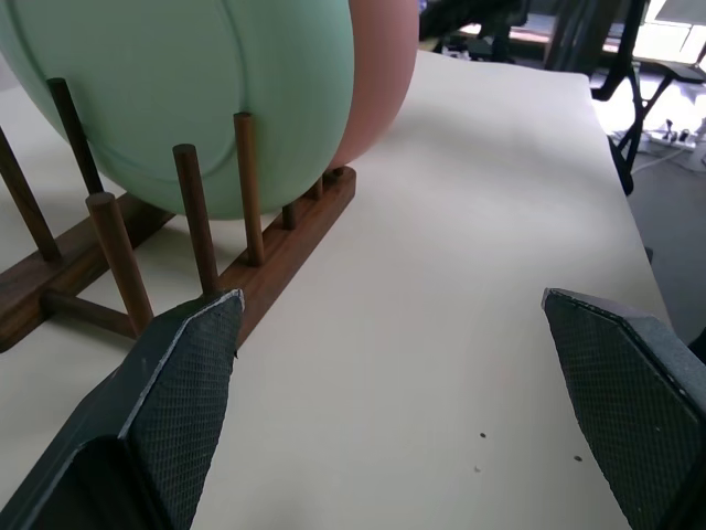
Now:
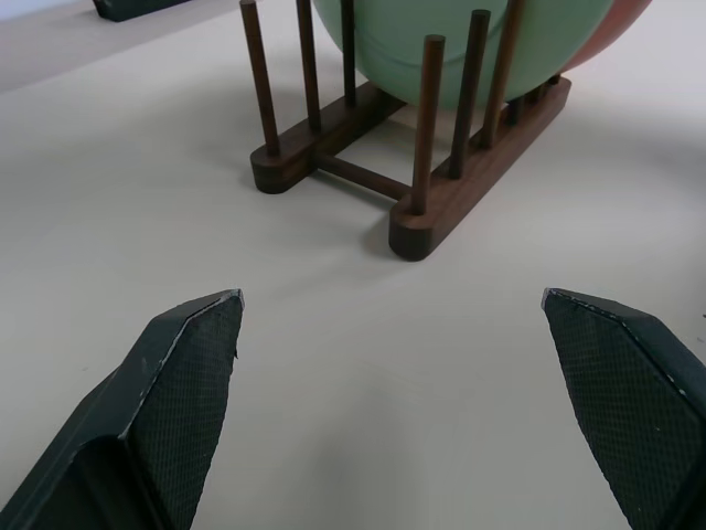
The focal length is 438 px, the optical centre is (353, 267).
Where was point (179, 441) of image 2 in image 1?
on the gripper
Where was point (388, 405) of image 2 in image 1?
out of view
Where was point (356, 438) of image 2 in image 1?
out of view
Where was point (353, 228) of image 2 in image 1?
hidden
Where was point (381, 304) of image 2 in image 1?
hidden
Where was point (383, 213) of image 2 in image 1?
hidden
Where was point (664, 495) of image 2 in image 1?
on the gripper
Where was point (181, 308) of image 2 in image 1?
on the gripper
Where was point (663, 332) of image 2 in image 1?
on the gripper
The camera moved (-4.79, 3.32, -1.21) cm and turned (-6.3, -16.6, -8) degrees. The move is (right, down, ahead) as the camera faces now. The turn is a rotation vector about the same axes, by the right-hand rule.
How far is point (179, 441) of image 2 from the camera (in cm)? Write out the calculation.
In image 1: it moves with the camera, so can't triangulate
Depth: about 6.8 cm
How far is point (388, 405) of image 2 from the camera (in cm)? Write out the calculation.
In image 1: out of view, so can't triangulate
Depth: about 15.5 cm
